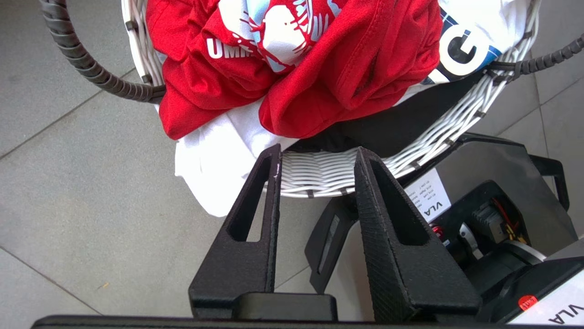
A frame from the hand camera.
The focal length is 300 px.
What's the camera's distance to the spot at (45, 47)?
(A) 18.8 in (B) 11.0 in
(A)
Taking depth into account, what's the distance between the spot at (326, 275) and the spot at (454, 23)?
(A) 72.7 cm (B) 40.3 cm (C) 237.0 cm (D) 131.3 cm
(B)
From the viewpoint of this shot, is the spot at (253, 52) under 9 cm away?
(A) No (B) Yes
(A)
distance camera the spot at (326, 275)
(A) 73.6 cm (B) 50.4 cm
(B)
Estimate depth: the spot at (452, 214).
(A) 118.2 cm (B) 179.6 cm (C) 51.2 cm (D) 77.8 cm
(C)
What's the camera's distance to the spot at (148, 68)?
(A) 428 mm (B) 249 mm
(B)
